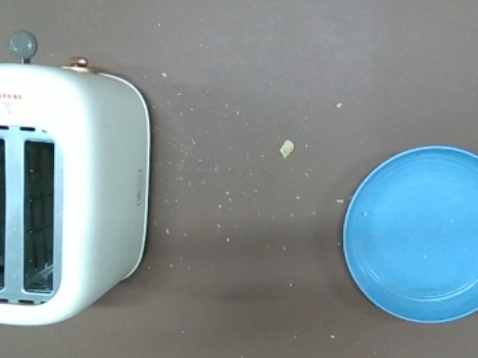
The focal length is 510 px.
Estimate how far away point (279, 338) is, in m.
0.60
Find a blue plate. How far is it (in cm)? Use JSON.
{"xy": [432, 229], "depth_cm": 57.8}
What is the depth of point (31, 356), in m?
0.60
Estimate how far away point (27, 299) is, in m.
0.43
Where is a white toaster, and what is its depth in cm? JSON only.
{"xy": [45, 180], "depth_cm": 44.3}
